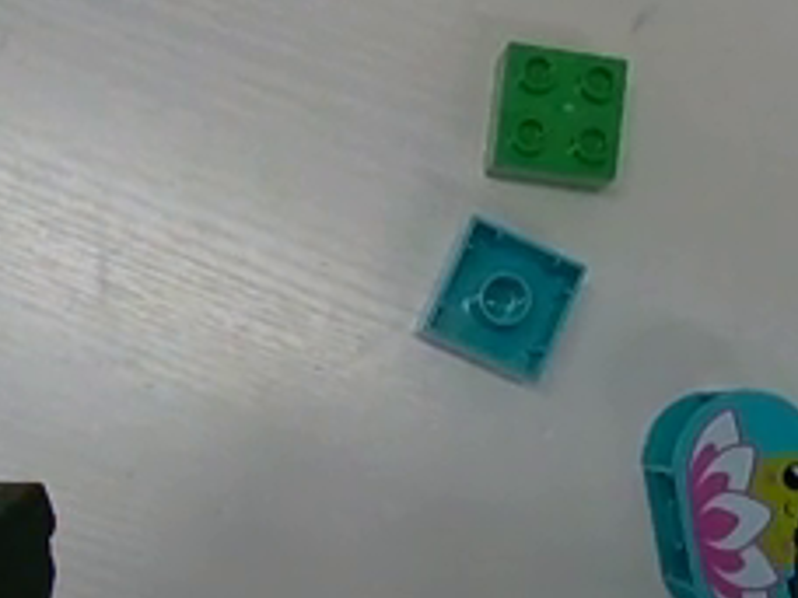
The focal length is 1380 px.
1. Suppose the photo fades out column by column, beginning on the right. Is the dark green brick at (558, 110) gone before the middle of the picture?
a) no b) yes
b
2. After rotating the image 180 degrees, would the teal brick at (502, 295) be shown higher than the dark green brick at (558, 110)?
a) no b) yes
b
